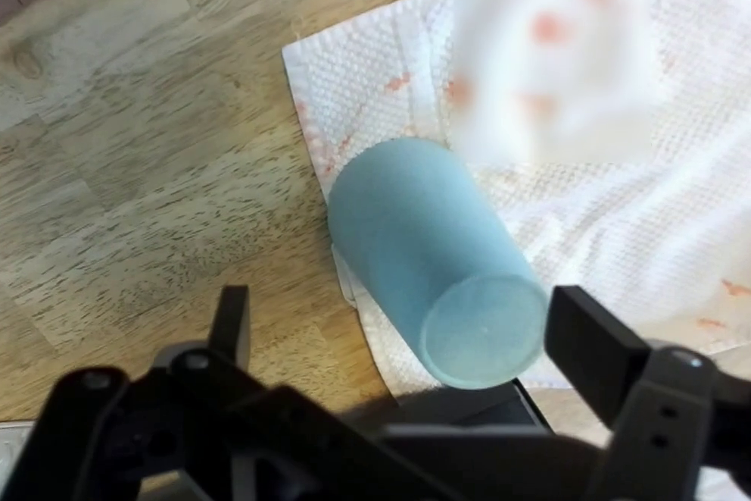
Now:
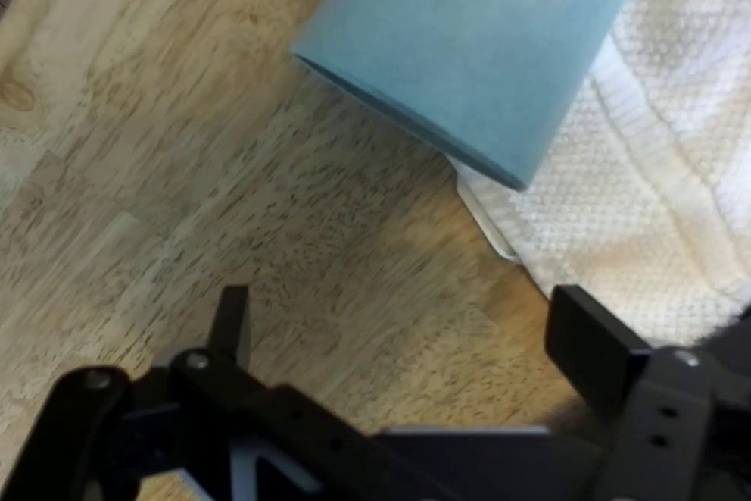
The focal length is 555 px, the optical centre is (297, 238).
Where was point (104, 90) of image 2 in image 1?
[103, 88]
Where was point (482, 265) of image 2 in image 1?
[330, 299]
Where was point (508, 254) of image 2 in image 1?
[349, 299]
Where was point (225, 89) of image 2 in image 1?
[197, 122]
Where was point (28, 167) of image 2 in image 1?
[13, 120]
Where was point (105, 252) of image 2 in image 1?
[53, 205]
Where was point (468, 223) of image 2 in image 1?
[330, 269]
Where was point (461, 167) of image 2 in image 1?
[339, 231]
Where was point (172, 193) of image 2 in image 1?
[126, 180]
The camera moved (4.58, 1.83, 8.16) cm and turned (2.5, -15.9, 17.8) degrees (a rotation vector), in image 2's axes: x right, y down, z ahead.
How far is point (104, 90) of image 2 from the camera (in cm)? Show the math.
In image 1: (103, 88)
Lens distortion: small
Without the rotation = (103, 88) rotated by (-2.5, 15.9, -17.8) degrees = (233, 161)
Shift in x = 233 - 104 = 129 px
Pixels from centre = 233 - 297 = -64 px
Depth = (focal length * move right - pixels from centre * move ahead) / shift = (555 * 4.58 - (-64) * 8.16) / 129 = (2541.9 - (-522.24)) / 129 = 3064.14 / 129 = 23.8 cm
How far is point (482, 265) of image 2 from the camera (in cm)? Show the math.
In image 1: (330, 299)
Lens distortion: small
Without the rotation = (330, 299) rotated by (-2.5, 15.9, -17.8) degrees = (512, 289)
Shift in x = 512 - 482 = 30 px
Pixels from centre = 512 - 297 = 215 px
Depth = (focal length * move right - pixels from centre * move ahead) / shift = (555 * 4.58 - 215 * 8.16) / 30 = (2541.9 - 1754.4) / 30 = 787.5 / 30 = 26.2 cm
